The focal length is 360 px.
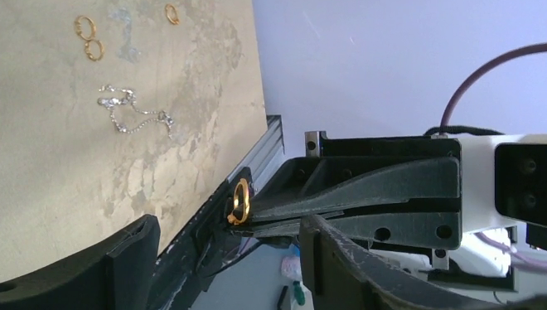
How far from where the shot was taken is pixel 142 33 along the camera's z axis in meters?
0.395

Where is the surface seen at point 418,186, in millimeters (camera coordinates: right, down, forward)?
(78, 17, 196)

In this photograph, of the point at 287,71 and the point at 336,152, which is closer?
the point at 336,152

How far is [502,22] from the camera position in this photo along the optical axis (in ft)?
1.936

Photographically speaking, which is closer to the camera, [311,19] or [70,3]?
[70,3]

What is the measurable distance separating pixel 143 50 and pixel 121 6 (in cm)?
5.3

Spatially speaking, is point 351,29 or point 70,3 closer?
point 70,3

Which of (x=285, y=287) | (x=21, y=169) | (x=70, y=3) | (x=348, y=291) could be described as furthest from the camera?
(x=285, y=287)

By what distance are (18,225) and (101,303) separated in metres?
0.254

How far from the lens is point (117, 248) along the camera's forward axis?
9.7 centimetres

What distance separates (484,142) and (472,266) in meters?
0.319

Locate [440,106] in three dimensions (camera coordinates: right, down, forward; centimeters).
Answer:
(31.1, -9.0, 68.3)

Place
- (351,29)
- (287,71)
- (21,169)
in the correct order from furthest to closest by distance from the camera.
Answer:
(287,71) → (351,29) → (21,169)

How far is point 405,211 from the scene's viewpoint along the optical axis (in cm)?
19.8

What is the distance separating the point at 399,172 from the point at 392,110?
21.98 inches

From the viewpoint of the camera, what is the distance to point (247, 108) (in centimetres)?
67.5

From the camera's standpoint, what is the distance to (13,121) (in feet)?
0.874

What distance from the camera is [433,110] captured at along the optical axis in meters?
0.693

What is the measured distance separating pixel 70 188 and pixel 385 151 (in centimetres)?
27.8

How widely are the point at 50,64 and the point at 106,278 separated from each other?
0.912ft

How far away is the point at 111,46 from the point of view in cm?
35.4

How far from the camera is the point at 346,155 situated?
24.0 centimetres

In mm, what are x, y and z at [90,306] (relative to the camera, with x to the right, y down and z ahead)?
(-42, 34, 78)
